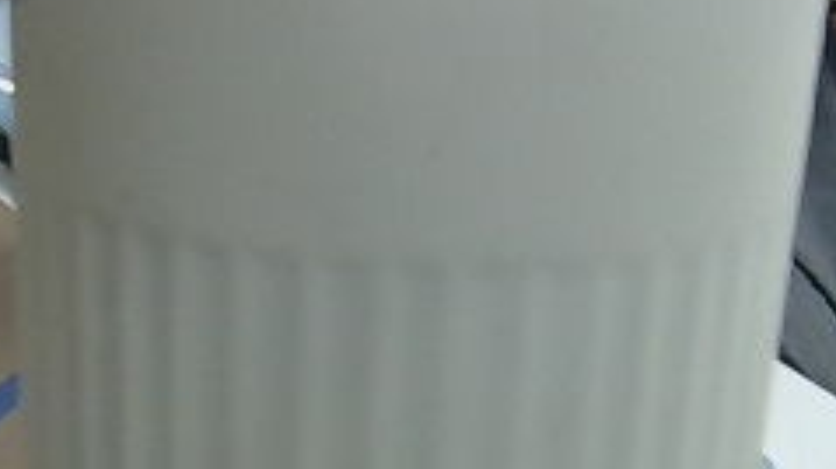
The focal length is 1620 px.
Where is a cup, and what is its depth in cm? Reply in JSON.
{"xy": [418, 22], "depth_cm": 15.1}
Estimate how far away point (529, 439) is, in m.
0.164
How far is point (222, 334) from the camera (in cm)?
16.5
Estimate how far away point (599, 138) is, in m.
0.156
